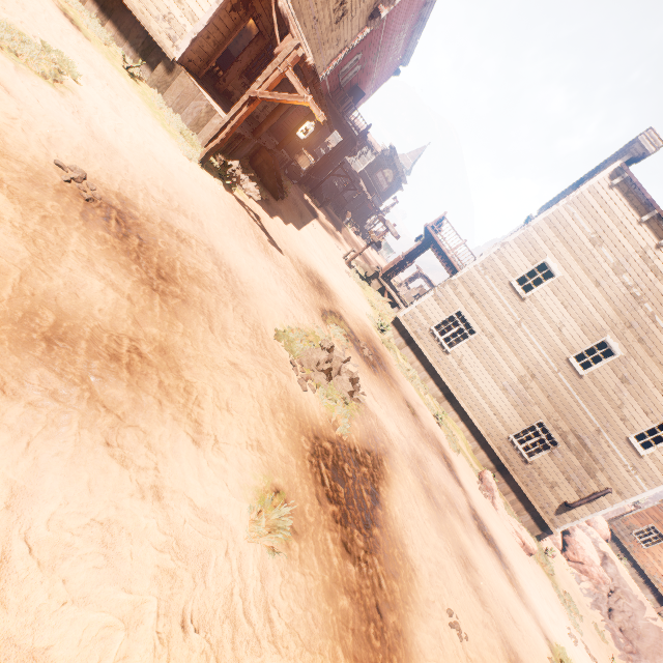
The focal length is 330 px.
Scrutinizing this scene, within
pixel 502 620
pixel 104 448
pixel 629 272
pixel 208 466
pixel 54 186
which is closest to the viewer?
pixel 104 448

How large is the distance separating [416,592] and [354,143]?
2469 cm

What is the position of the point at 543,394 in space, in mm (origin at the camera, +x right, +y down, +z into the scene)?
(9236, 2733, 14453)

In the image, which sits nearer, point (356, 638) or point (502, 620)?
point (356, 638)

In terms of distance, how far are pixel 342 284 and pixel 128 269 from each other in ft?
35.3

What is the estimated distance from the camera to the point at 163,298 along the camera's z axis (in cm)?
415

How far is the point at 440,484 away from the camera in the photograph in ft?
29.1

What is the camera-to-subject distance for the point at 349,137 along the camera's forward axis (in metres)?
23.3

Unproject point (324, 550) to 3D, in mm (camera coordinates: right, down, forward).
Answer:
(-76, 2479, 3750)

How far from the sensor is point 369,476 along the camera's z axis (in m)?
5.65

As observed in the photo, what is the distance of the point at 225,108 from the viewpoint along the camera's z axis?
33.7 ft

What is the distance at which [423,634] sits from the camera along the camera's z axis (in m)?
4.26

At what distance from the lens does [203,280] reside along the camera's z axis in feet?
17.1

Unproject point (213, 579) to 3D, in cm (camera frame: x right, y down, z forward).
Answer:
(-91, 193, 257)

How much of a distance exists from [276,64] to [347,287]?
8.29 m

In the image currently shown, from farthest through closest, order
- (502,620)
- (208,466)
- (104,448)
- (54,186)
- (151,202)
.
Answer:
(502,620), (151,202), (54,186), (208,466), (104,448)

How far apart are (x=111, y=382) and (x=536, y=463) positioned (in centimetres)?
1720

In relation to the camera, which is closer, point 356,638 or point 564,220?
point 356,638

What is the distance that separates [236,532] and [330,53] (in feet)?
64.0

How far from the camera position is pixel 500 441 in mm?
15148

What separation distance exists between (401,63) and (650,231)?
26.4m

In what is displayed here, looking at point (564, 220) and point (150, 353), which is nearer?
point (150, 353)

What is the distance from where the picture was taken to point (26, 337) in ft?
8.30
